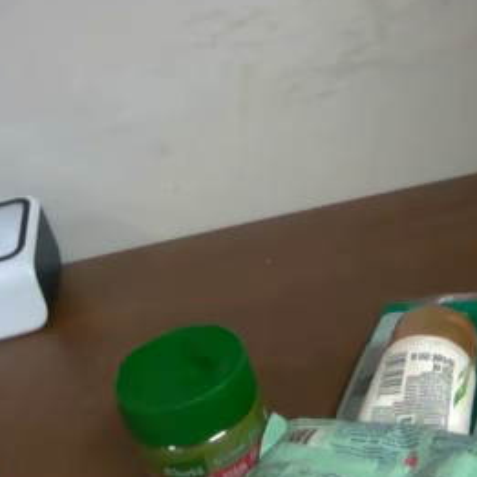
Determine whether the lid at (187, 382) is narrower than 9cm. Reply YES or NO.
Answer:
YES.
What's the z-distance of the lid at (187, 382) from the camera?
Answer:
Roughly 0.27m.
